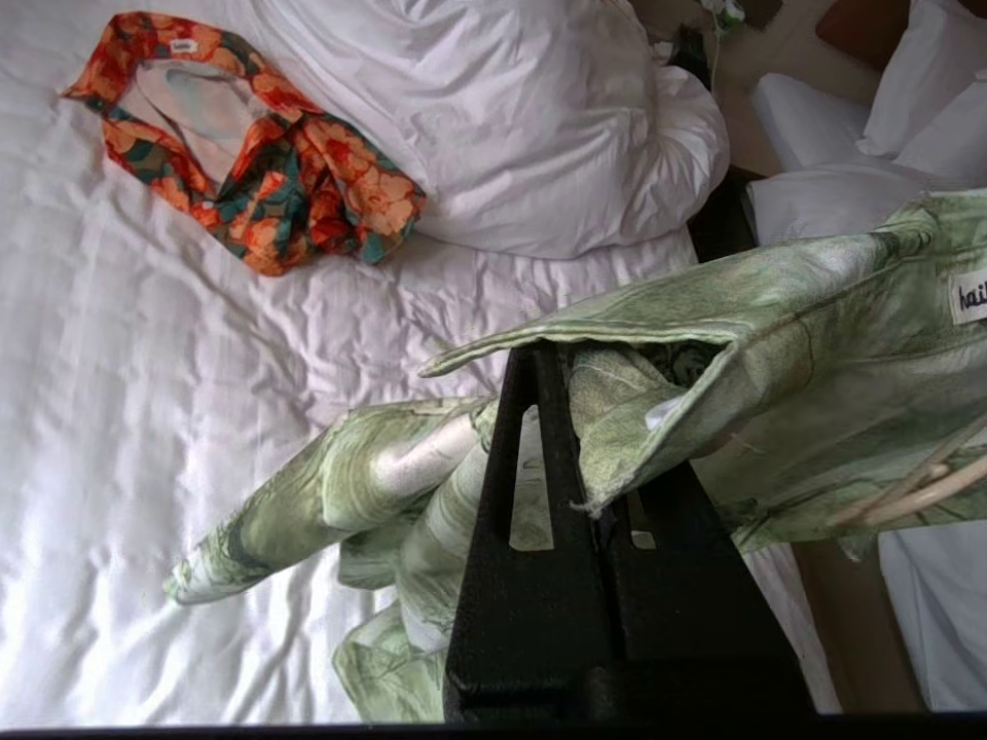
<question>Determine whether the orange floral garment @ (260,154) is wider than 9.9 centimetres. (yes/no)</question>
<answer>Yes</answer>
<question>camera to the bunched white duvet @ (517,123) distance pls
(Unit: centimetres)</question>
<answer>90.5</answer>
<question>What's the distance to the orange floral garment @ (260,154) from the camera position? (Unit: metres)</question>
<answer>0.791</answer>
